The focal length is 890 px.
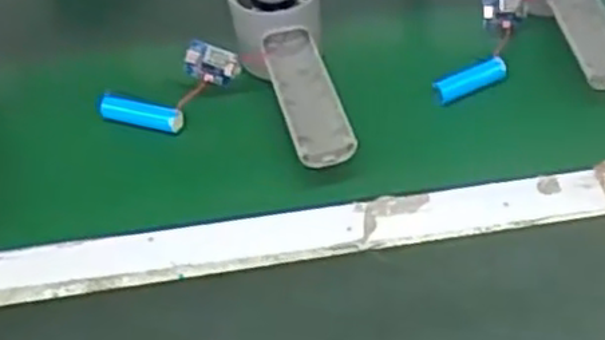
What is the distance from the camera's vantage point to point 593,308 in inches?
17.08

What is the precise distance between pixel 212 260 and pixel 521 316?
17.0 cm

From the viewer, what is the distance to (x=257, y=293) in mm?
467

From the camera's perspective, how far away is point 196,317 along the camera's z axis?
46.3 cm

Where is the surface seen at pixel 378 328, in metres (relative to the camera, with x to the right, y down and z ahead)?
(0.038, 0.081, 0.445)

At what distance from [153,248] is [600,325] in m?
0.24

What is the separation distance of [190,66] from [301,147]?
0.11 m

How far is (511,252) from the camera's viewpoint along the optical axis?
1.531 feet

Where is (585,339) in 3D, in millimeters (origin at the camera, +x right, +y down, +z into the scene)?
(140, 84, 424)

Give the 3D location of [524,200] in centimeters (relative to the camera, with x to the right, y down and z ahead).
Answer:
(12.6, 1.7, 49.4)

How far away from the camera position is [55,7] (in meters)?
1.44

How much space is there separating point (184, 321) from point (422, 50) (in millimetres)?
822

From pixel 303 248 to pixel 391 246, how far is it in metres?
0.05

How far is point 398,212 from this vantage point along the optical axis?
496 mm

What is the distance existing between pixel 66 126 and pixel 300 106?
0.480ft

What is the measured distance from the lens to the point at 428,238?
1.575ft

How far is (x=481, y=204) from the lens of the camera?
49.5 centimetres

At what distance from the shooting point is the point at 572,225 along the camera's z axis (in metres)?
0.47
